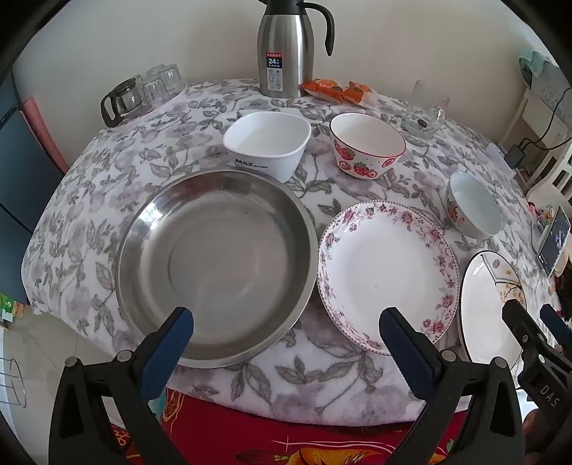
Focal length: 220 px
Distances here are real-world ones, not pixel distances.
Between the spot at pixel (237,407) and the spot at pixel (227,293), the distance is 0.12 m.
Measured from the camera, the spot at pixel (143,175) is 0.31 m away.
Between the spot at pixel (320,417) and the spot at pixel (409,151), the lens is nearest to the spot at pixel (320,417).
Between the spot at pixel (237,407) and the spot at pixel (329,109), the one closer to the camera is the spot at pixel (237,407).
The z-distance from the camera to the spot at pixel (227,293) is 0.23 m.
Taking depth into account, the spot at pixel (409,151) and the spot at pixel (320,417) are 0.44 m apart.
